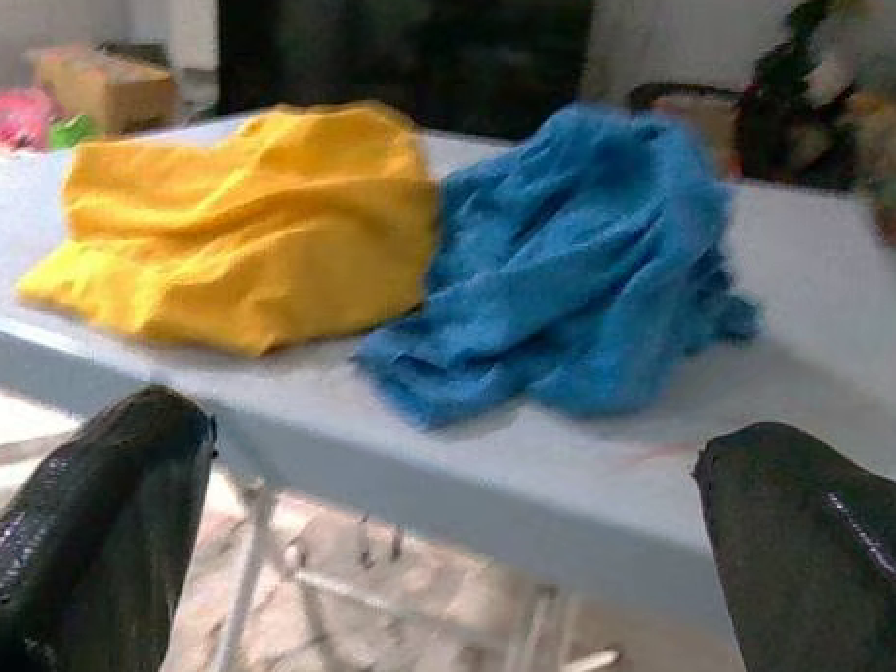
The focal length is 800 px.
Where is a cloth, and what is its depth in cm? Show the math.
Location: (576, 276)
Edges: (381, 388), (723, 188)
Apparent span = sqrt((723 - 381)^2 + (388 - 188)^2) = 396 px
Actual span: about 17.5 cm
Depth = focal length * actual span / apparent span = 800 * 17.5 / 396 = 35.4 cm
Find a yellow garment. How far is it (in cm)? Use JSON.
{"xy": [264, 241], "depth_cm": 38.3}
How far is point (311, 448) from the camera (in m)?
0.311
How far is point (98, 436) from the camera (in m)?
0.086
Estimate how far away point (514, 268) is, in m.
0.349
